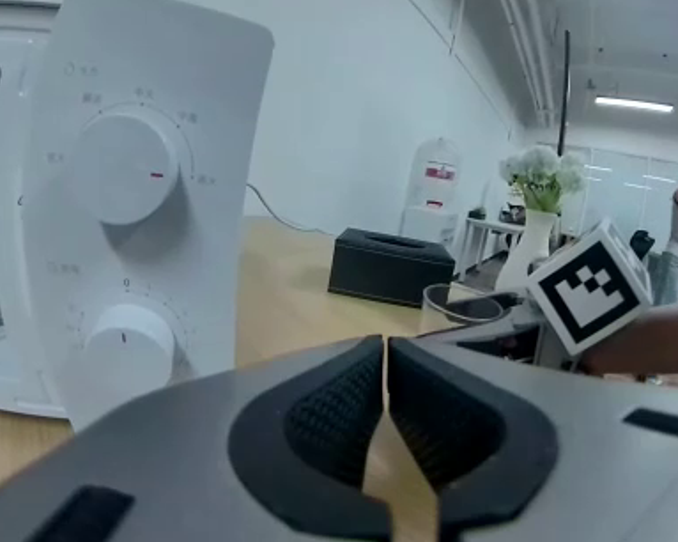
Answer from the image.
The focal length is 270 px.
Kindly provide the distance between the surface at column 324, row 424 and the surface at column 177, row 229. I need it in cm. approximately 9.2 centimetres
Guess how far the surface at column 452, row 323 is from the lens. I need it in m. approximately 0.228 metres
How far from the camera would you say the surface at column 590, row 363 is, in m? approximately 0.159 metres
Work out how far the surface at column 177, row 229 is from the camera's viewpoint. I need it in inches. approximately 4.2 inches
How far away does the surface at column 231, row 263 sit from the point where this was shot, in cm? approximately 12.4 centimetres
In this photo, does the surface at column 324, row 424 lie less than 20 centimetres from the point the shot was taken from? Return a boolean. true
